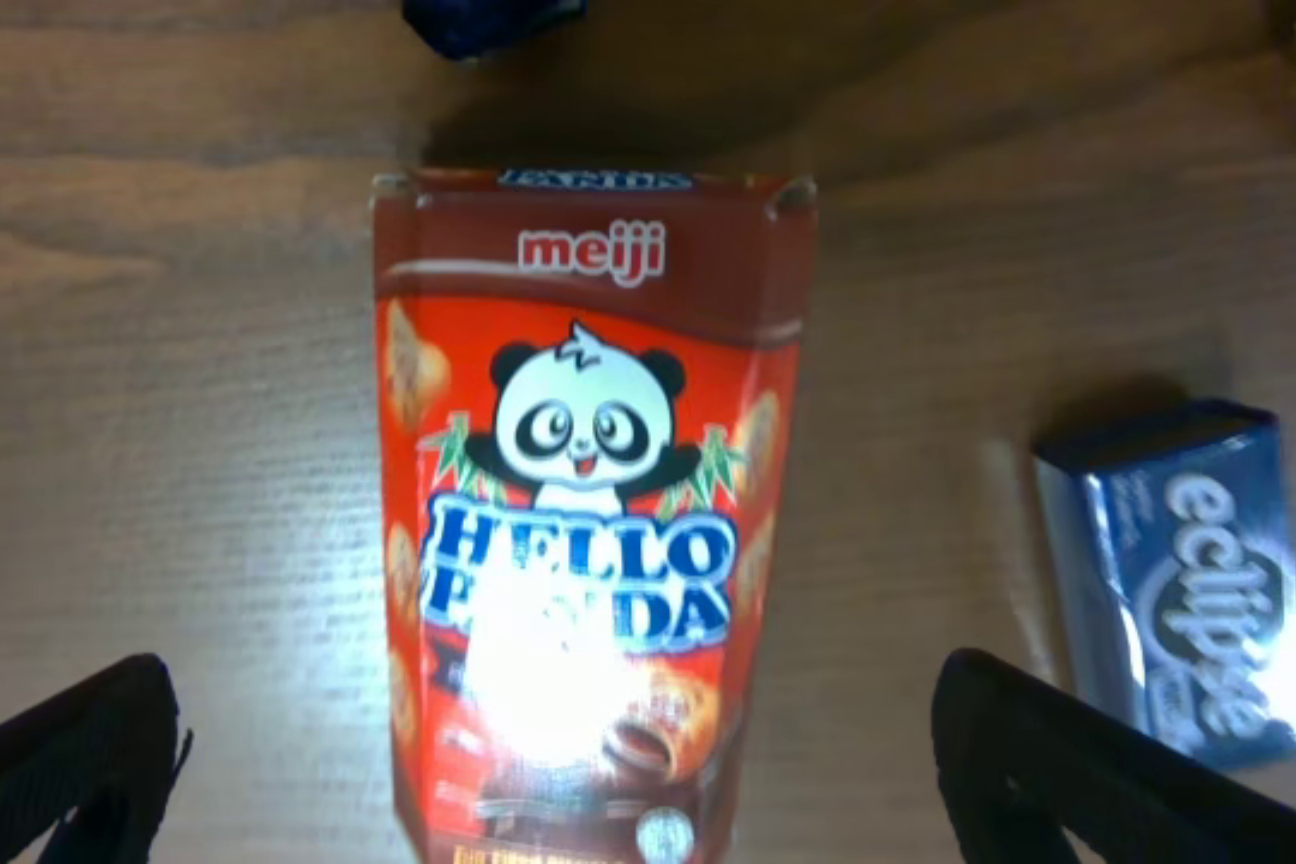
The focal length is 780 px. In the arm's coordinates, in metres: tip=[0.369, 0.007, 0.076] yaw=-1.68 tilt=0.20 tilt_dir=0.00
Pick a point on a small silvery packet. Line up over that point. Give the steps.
Small silvery packet: pixel (1160, 483)
Going straight down, the gripper lands at: (548, 563)
Error right in the picture ≈ 0.120 m
Error up in the picture ≈ 0.011 m
Picture right, in the arm's axes = (cos(yaw), sin(yaw)) = (cos(-1.68), sin(-1.68)) = (-0.109, -0.994)
Picture up, in the arm's axes = (-sin(yaw), cos(yaw)) = (0.994, -0.109)
Move = error right × picture right + error up × picture up = 0.120 × (-0.109, -0.994) + 0.011 × (0.994, -0.109) = (-0.002, -0.120) m
New position = tip + move = (0.369, 0.007) + (-0.002, -0.120) = (0.367, -0.113) m
Length of the move = √((-0.002)² + (-0.120)²) = 0.120 m
Already lined up (within 0.02 m)? 0.120 ≥ 0.02, so no
